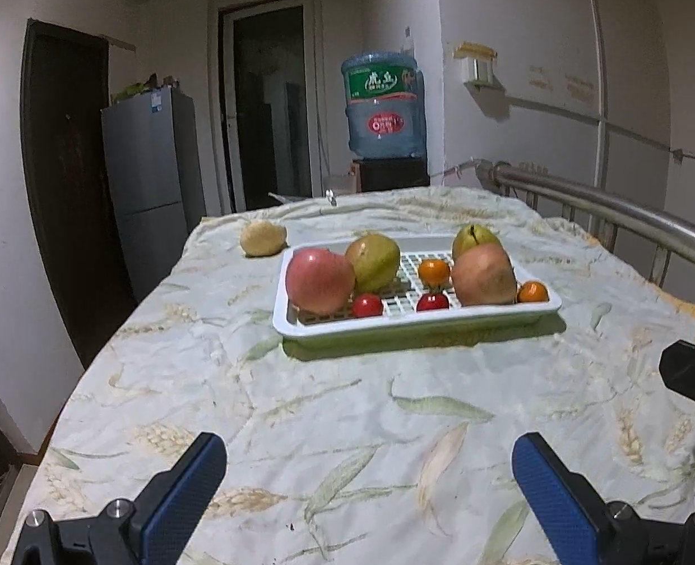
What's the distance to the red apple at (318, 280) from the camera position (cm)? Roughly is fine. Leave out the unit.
34
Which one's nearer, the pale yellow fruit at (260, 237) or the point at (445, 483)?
point at (445, 483)
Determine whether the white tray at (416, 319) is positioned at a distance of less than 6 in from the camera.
no
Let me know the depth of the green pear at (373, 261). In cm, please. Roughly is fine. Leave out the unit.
39
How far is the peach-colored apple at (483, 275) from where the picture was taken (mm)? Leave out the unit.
326
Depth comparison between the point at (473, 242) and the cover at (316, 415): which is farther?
point at (473, 242)
